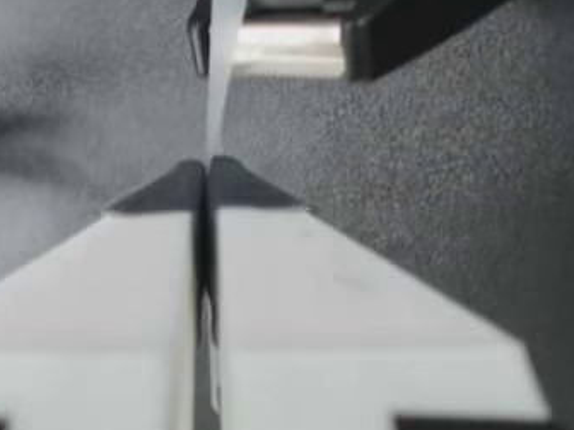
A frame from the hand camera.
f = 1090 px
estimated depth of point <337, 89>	24.5cm
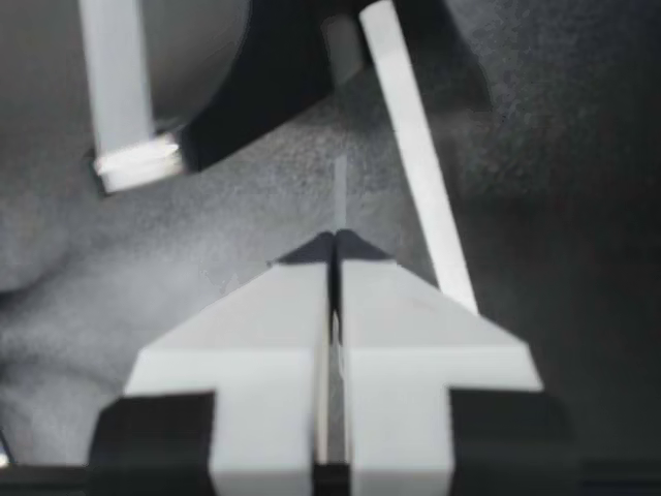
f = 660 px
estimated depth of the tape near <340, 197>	19.6cm
